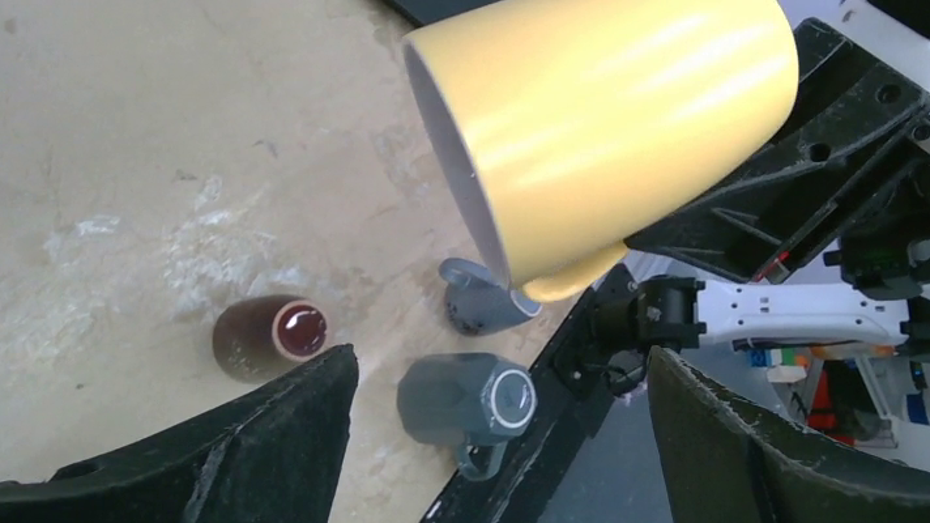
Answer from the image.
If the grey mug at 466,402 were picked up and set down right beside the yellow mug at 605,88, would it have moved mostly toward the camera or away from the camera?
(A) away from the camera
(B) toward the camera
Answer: (B)
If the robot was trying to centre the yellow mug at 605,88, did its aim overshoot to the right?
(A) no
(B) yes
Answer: (A)
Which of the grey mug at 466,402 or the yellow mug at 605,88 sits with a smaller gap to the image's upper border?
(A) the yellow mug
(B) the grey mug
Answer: (A)
